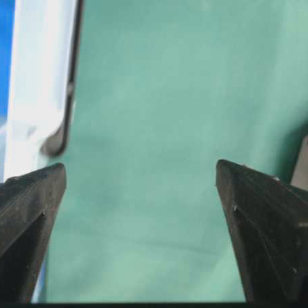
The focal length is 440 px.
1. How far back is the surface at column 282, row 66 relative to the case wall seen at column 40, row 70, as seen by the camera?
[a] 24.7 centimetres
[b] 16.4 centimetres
b
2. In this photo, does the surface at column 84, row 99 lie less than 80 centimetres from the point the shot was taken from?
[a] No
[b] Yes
b
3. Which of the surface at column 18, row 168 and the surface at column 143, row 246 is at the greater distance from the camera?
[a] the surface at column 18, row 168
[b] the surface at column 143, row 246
b
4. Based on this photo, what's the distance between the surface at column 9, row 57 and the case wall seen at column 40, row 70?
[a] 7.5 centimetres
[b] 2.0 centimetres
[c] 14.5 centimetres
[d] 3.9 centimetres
c
